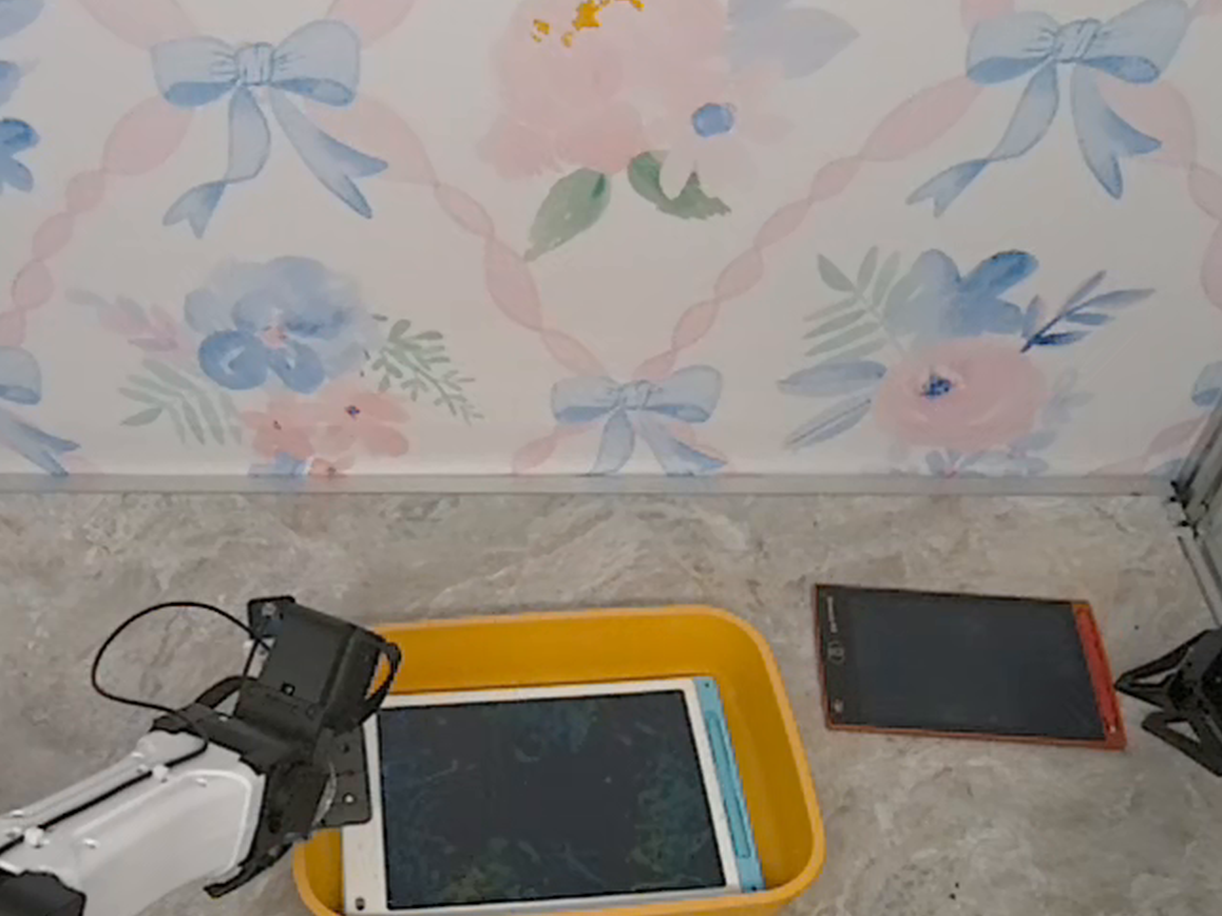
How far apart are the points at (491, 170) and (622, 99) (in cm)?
10.6
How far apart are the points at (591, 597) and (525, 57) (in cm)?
41.5
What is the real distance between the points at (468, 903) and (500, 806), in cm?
7.8
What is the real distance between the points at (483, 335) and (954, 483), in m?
0.451
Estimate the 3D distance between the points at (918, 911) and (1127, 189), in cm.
55.4
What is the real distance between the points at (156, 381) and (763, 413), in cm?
51.4
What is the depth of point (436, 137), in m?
1.020
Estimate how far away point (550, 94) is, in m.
0.983
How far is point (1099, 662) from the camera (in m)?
1.111
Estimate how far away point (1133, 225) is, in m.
1.068
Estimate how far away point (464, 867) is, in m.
0.971
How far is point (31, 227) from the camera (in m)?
1.068
